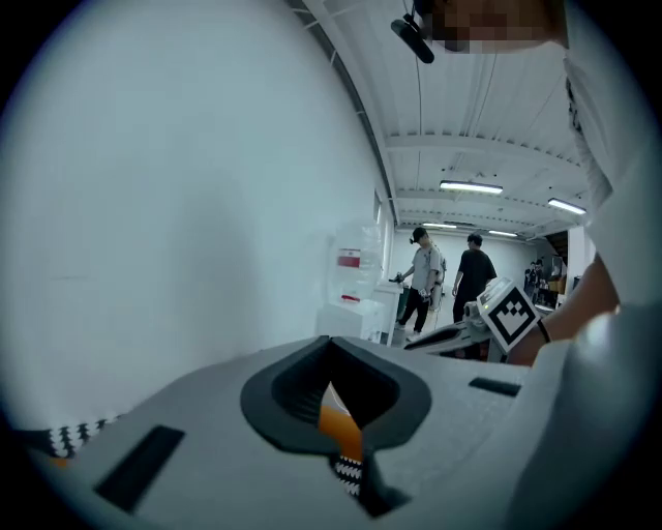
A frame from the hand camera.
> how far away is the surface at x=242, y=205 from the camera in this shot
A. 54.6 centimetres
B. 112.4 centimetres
A
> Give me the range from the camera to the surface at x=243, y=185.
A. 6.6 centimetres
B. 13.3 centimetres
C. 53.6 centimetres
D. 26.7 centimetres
C
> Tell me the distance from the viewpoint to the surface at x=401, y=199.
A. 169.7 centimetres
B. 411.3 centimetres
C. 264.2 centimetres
B
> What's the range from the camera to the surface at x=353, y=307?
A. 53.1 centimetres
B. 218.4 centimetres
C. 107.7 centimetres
C
